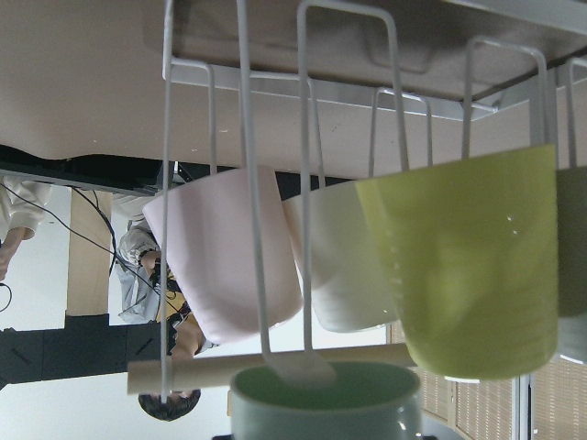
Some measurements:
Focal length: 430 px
> Need to know if pixel [491, 122] is further from the camera than pixel [129, 154]. Answer yes or no.
no
> What is the depth separation between pixel [224, 179] and pixel [238, 139], the farther of the two in centimeters?
Something like 24.4 cm.
> What distance is pixel [109, 122] from the camera at in centimeters?
Roughly 39.3 cm.
> quick check: pixel [213, 182] or pixel [82, 253] closer to cam?
It's pixel [213, 182].
> how far away is pixel [491, 122] from pixel [224, 179]
Measure in centimeters.
It comes to 27.2 cm.
